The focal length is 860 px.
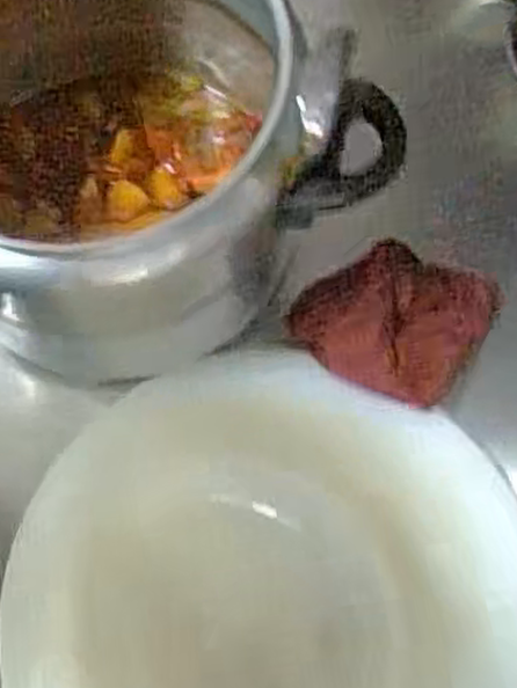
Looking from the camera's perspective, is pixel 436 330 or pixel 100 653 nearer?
pixel 100 653

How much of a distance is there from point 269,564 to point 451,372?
0.197 m

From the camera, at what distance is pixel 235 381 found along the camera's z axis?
0.624m

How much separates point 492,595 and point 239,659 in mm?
169

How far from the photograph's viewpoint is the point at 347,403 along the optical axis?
0.612 meters

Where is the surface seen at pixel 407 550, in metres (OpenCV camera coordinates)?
(0.098, 0.136, 0.577)

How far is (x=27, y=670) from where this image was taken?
0.541 meters

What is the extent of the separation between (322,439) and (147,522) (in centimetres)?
13.0

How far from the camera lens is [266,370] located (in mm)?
629

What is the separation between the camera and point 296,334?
2.111 feet

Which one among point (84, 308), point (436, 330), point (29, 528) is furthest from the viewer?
point (436, 330)

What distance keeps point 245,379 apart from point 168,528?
0.393ft

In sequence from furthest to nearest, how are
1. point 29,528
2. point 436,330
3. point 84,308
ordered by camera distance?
point 436,330, point 29,528, point 84,308

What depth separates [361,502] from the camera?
1.907 feet

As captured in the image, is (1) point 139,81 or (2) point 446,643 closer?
(2) point 446,643

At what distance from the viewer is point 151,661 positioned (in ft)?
1.845

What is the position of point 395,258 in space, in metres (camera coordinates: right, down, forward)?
(0.105, -0.065, 0.659)

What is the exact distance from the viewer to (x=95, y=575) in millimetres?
565

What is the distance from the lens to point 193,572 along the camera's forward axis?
1.891 ft

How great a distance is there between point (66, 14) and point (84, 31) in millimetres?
21

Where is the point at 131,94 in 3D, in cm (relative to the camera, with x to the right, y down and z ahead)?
(-10.5, -20.6, 69.5)

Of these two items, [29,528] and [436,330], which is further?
[436,330]

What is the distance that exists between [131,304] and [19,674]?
0.248 m
